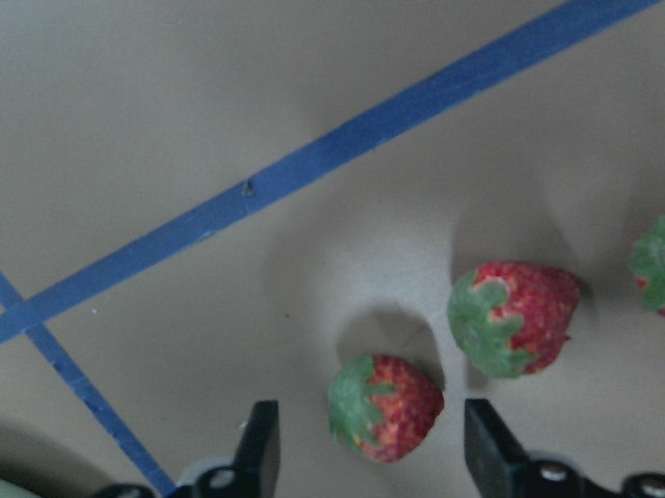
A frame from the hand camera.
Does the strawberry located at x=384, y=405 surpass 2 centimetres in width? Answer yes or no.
yes
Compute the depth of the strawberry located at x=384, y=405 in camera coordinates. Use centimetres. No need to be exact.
14 centimetres
